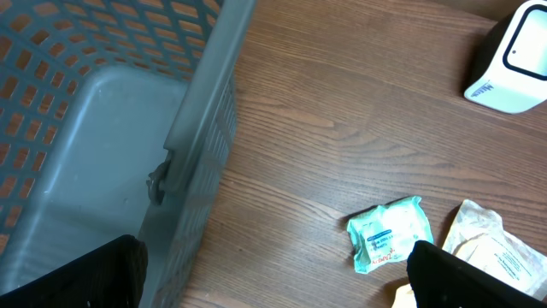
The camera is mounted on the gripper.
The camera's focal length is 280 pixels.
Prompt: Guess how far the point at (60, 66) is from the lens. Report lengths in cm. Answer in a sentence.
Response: From where the picture was taken, the point at (60, 66) is about 34.8 cm away.

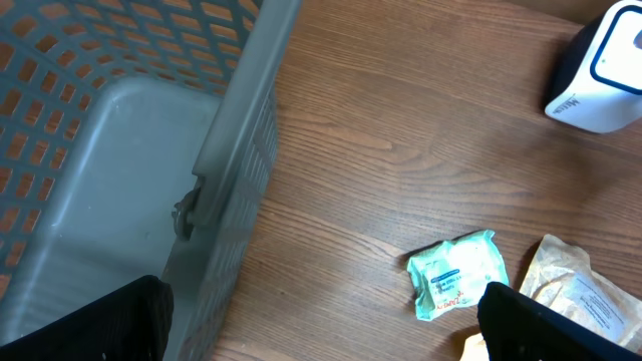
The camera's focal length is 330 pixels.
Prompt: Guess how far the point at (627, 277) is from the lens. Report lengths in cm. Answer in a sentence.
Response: From where the picture was taken, the point at (627, 277) is about 38.7 cm away.

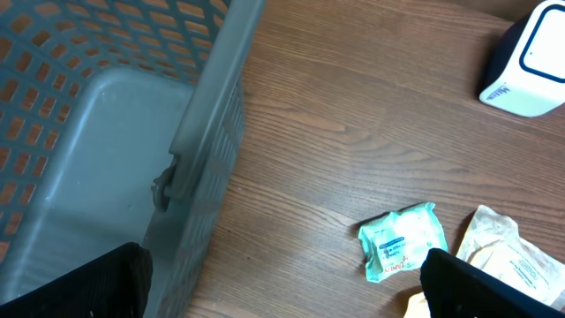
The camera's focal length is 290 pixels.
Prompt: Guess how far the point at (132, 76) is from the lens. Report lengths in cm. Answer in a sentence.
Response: From where the picture was taken, the point at (132, 76) is about 40.4 cm away.

